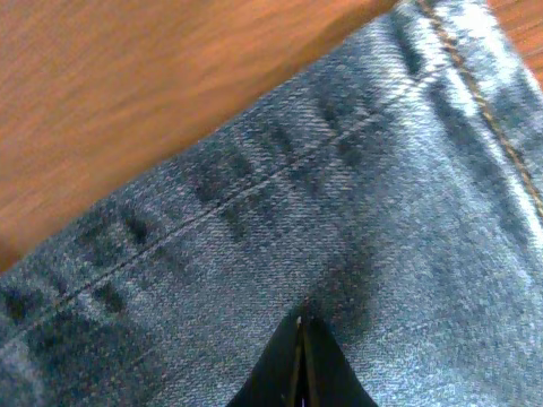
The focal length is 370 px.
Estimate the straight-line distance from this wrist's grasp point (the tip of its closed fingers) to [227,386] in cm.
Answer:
2.5

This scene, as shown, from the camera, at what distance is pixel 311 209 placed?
0.089 m

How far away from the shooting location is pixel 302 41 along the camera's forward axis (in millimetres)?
83

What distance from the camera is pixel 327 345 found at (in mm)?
74

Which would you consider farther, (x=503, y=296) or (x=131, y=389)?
(x=131, y=389)

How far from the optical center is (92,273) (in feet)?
0.344

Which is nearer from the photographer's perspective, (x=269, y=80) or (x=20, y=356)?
(x=269, y=80)

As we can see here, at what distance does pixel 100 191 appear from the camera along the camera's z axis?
0.337ft

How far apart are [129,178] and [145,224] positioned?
13 millimetres

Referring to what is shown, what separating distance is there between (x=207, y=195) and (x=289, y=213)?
0.021m

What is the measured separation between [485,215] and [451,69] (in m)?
0.033

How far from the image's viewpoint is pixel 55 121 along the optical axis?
0.103 m

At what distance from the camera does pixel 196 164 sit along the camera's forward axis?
0.306 feet

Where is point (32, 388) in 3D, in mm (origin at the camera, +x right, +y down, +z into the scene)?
(-71, 55, 116)

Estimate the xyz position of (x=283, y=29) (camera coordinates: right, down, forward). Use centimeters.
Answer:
(0.3, -4.0, 8.4)

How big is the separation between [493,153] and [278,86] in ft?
0.164

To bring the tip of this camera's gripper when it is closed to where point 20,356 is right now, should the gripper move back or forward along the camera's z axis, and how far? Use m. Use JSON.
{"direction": "forward", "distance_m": 0.020}

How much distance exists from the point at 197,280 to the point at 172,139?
1.45 inches

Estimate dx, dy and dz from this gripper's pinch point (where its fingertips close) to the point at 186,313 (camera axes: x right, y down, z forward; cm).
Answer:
(-3.1, -0.5, 0.5)

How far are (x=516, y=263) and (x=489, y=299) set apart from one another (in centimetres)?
1.0

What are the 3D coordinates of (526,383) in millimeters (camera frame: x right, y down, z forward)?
(60, 42, 81)

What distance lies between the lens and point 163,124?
9.5 centimetres

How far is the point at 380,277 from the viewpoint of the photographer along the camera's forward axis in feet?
0.284

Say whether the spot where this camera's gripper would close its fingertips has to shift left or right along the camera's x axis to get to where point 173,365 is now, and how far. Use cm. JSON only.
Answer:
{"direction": "left", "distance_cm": 3.5}

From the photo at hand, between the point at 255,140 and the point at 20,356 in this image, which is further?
the point at 20,356
